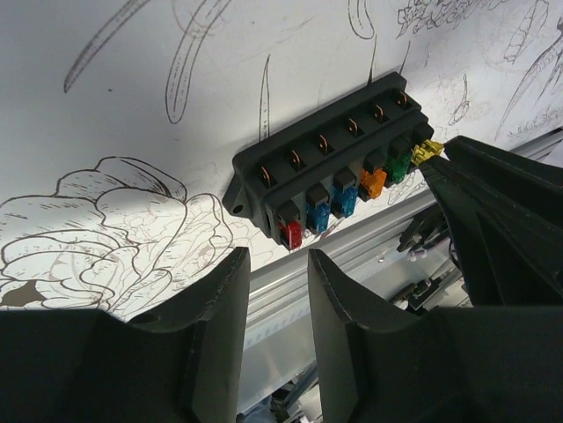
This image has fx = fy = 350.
- From the viewpoint of this shot, is the point at <31, 137> under 7 inches away?
A) No
B) Yes
- B)
- Please report the distance between the lens and the fuse box located at <339, 167>.
A) 3.6 inches
B) 9.7 inches
C) 16.0 inches
D) 5.9 inches
- D)
- Is the point at <381, 272> or the point at <329, 207> the nearer one?
A) the point at <381, 272>
B) the point at <329, 207>
- B)
